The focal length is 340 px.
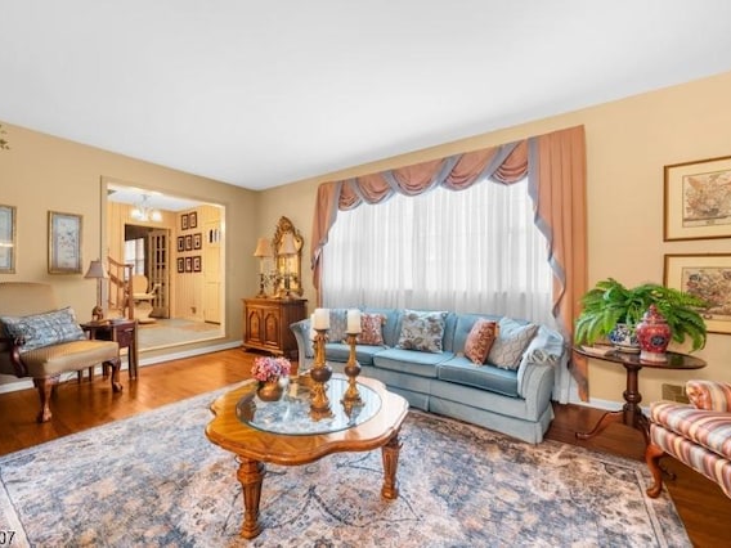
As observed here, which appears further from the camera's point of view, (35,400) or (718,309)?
(35,400)

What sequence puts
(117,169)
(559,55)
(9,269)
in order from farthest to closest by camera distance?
(117,169), (9,269), (559,55)

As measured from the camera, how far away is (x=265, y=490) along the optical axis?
1.83m

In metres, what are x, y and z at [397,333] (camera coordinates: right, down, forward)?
(0.34, 0.65, 3.66)

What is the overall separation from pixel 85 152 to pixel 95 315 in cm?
188

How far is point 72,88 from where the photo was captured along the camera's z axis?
265 cm

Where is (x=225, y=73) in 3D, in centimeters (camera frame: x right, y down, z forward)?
(-104, -149, 249)

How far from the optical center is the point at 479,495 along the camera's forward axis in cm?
182

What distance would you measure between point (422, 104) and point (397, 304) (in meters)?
2.19

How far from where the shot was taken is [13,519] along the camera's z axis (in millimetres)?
1598

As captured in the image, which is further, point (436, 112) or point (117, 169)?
point (117, 169)

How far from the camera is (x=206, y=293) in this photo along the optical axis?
756 centimetres

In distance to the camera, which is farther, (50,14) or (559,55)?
(559,55)

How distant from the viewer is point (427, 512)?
1679 mm

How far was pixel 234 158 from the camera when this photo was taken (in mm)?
4272

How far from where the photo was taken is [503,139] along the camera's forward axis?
343 centimetres

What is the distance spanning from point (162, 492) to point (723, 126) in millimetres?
4446

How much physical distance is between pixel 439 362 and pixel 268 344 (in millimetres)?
2776

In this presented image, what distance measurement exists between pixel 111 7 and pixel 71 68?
92 cm

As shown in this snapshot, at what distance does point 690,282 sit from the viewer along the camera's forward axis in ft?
8.60

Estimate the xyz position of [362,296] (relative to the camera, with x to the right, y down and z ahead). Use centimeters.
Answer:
(-5, 30, 446)

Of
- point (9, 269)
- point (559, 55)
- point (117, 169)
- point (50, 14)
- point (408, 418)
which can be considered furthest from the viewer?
point (117, 169)

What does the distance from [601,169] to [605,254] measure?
742 mm
